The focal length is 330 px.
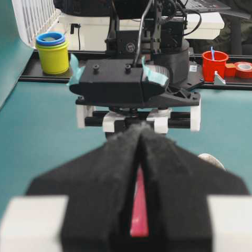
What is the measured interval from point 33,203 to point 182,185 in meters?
0.028

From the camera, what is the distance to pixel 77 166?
0.075m

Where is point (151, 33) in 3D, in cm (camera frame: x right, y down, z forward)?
(2.7, -9.8, 35.4)

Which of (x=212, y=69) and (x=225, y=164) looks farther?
(x=212, y=69)

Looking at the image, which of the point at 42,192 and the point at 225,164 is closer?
the point at 42,192

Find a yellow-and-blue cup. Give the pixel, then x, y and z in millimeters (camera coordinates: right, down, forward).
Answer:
(52, 52), at (-179, -179, 814)

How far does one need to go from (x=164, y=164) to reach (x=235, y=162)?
0.516m

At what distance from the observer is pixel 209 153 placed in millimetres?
578

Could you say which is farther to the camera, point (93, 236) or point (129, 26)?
point (129, 26)

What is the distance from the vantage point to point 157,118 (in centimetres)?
34.4

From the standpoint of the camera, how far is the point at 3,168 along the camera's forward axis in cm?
56.0

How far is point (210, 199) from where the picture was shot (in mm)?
60

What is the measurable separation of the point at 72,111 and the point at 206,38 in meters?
0.769

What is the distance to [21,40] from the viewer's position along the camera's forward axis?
85.3 centimetres

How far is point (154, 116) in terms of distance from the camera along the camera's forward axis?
346 mm

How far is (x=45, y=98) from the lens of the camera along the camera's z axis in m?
0.742

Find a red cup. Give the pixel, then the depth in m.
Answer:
(215, 64), 0.794 m

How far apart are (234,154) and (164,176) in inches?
21.18

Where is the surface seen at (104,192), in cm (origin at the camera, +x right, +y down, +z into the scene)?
(-0.4, 1.3, 6.3)
